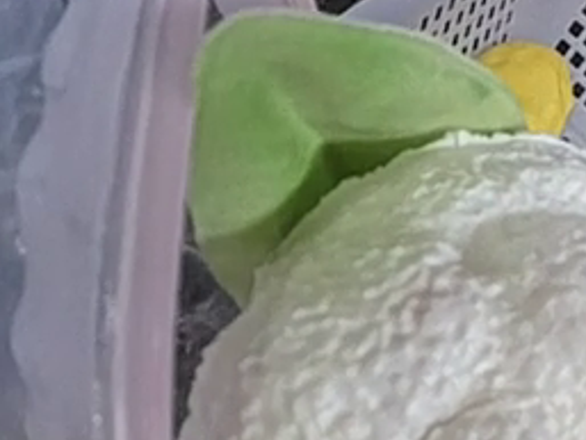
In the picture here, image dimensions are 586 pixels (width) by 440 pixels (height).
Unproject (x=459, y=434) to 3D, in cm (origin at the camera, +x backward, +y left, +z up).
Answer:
(-7.5, -1.7, -2.1)

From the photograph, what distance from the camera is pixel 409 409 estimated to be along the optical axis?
0.077 meters

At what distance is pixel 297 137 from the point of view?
9.8 centimetres

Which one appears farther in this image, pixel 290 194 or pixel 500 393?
pixel 290 194

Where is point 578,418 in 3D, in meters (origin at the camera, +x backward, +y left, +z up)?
(-0.074, -0.029, -0.020)

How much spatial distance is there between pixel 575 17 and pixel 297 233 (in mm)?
339

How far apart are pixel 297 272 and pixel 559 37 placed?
35.0 cm

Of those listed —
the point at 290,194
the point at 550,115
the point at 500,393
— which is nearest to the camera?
the point at 500,393

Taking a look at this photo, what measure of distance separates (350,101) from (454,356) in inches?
1.44

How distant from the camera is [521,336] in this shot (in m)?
0.079

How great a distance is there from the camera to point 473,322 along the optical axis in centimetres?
8.0

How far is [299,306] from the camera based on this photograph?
0.084 meters

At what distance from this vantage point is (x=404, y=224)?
0.292 feet

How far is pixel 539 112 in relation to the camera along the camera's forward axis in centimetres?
33.7

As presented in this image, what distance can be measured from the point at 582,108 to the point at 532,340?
1.179 ft

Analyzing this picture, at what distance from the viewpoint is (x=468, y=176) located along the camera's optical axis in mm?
93

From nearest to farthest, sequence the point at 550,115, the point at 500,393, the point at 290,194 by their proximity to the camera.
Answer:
the point at 500,393
the point at 290,194
the point at 550,115

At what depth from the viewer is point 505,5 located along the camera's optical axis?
370mm

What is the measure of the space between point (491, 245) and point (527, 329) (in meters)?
0.011

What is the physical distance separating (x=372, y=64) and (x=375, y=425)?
4.7cm

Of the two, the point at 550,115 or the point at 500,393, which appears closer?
the point at 500,393

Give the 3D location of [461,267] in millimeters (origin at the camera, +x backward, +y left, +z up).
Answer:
(-84, -18, -5)

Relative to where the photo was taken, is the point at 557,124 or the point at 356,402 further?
the point at 557,124
